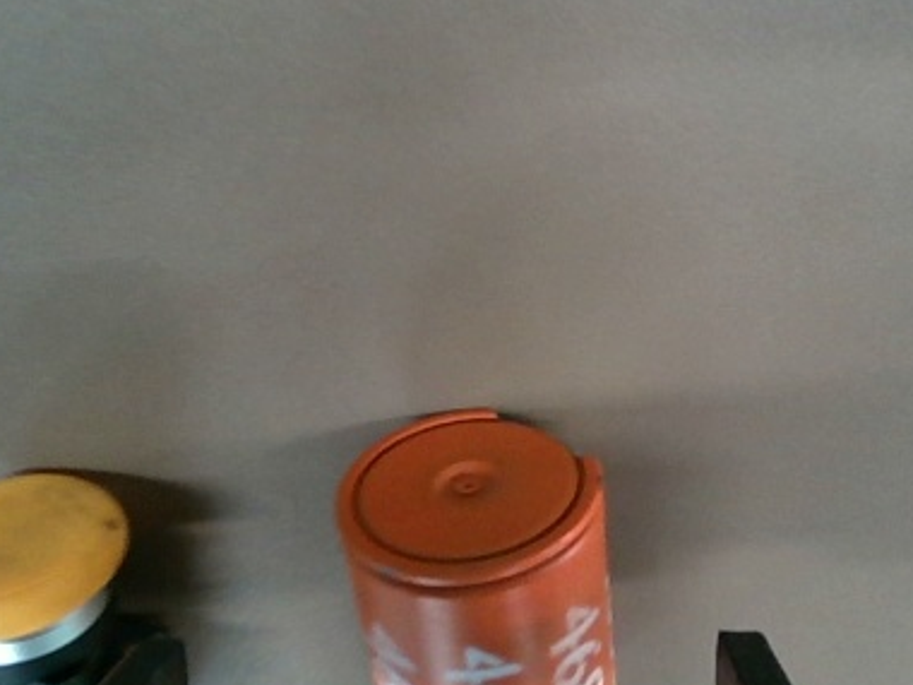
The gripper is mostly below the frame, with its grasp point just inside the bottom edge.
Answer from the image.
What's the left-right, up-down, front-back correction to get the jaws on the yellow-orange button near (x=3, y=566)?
You'd move 0.081 m left, 0.016 m up and 0.002 m forward.
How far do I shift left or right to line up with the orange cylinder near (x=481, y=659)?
0.005 m right, approximately.
